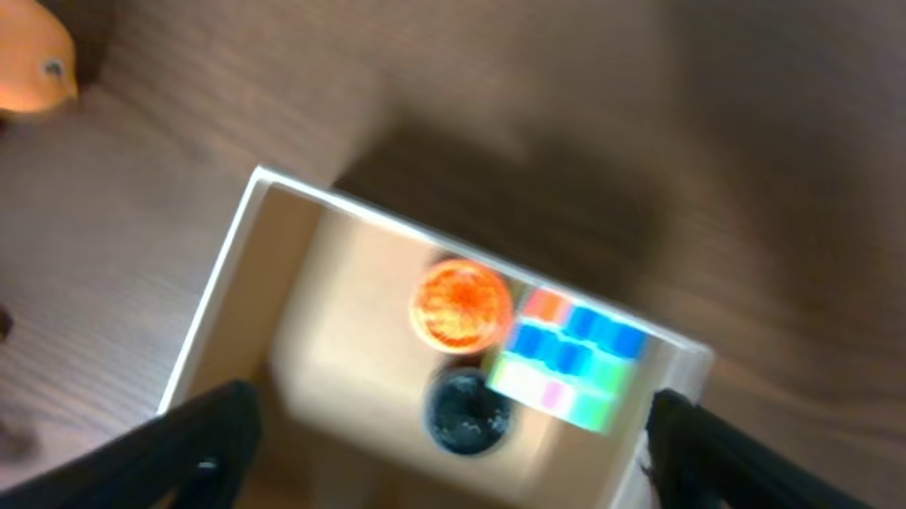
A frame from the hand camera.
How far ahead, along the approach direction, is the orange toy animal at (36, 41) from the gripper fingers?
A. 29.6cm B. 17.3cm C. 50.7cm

B

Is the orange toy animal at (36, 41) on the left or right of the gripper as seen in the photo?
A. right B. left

B

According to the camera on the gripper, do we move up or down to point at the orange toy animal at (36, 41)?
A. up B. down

A

